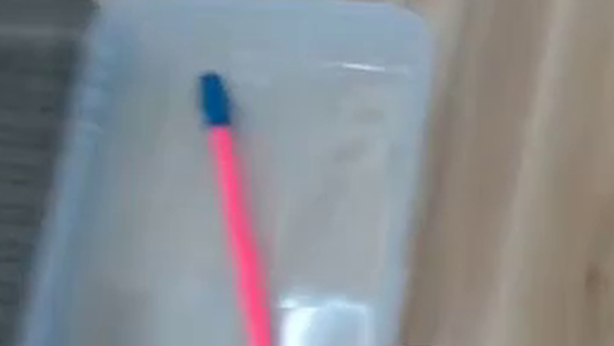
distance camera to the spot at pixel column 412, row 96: 0.314 meters
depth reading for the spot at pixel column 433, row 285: 0.295 meters
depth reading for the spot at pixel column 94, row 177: 0.327 meters
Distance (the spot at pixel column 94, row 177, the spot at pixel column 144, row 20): 0.066 meters
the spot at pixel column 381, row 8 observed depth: 0.299 meters
